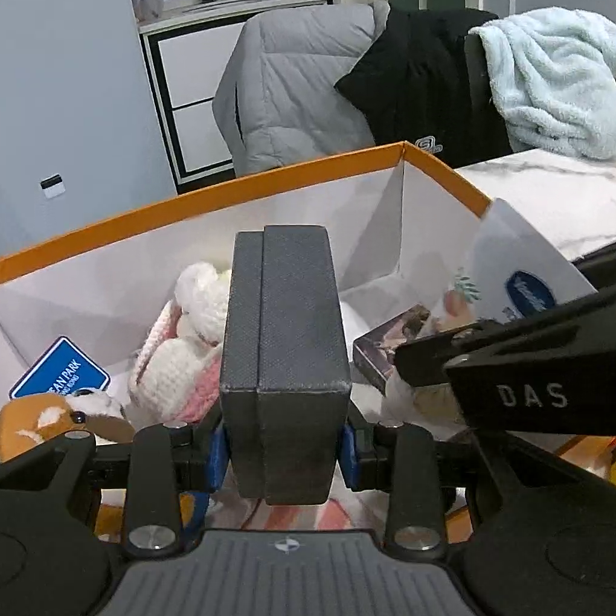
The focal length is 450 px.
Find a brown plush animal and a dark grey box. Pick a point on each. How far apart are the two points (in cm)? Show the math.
Brown plush animal: pixel (44, 426), depth ≈ 13.5 cm
Dark grey box: pixel (282, 366), depth ≈ 10.9 cm
Gap in the image plane ≈ 8.7 cm
Depth gap = 13.5 − 10.9 = 2.6 cm
Distance = √(gap in the image plane² + depth gap²) = √(8.7² + 2.6²) = 9.1 cm
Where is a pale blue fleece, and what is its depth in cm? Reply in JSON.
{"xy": [557, 75], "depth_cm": 48.8}
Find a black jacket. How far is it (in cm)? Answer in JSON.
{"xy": [418, 87], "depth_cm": 67.2}
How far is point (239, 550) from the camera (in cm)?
5.8
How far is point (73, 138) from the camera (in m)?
1.447
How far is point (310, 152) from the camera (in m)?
0.783
